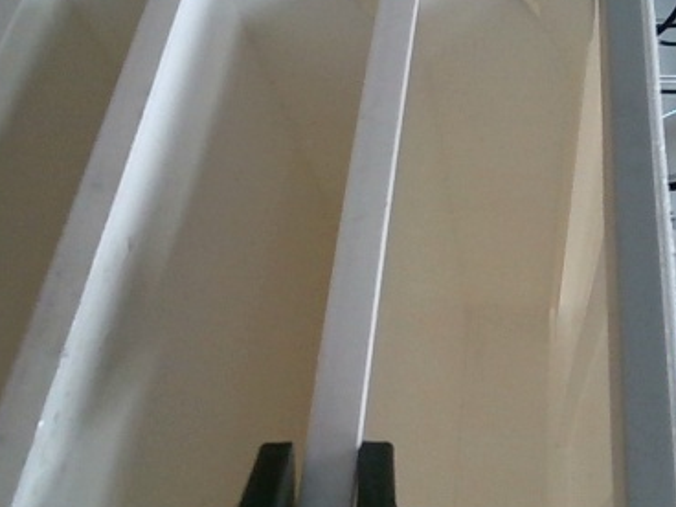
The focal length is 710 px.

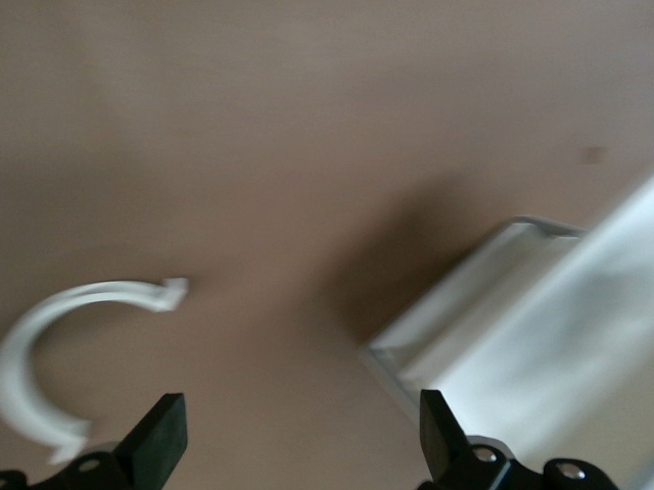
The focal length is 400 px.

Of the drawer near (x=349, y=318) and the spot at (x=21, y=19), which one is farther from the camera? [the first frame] the spot at (x=21, y=19)
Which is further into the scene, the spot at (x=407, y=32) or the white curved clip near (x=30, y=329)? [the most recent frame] the spot at (x=407, y=32)
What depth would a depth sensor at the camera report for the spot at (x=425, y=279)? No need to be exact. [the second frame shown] 20 inches
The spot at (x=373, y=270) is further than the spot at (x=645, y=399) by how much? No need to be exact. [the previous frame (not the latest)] 1 inch
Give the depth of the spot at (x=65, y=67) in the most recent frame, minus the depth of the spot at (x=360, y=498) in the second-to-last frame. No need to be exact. 6 inches
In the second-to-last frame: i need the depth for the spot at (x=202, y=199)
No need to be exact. 9 inches
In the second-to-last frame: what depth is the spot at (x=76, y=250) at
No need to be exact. 7 inches
